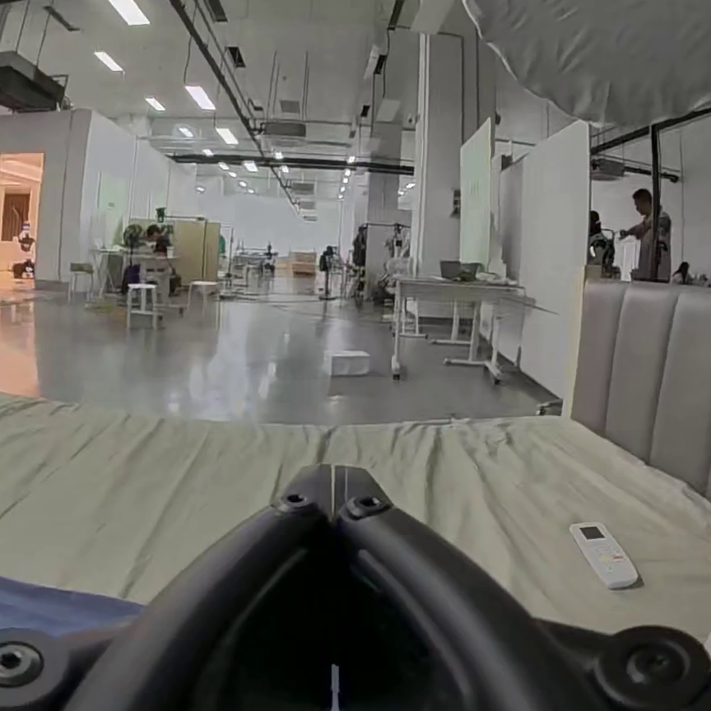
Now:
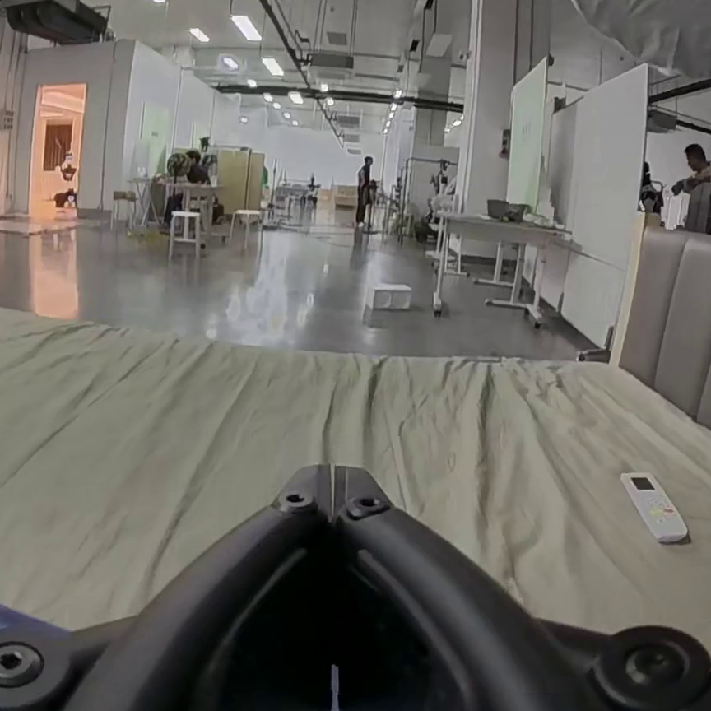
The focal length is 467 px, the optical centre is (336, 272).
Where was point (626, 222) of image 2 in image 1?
[572, 276]
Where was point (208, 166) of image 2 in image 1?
[165, 237]
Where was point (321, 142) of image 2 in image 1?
[277, 210]
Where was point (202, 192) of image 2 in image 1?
[159, 264]
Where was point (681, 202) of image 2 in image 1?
[633, 247]
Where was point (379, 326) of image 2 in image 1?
[340, 393]
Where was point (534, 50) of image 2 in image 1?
[481, 110]
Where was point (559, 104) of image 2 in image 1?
[506, 162]
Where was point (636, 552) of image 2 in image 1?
[585, 601]
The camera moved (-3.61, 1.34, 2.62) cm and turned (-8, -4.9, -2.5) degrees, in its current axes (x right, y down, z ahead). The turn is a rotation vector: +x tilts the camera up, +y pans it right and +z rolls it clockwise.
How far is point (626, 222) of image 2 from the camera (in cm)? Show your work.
Match in image 1: (572, 276)
Lens distortion: too large to triangulate
Depth ≈ 237.0 cm
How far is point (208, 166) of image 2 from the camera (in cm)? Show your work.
Match in image 1: (165, 237)
Lens distortion: too large to triangulate
Depth ≈ 674.6 cm
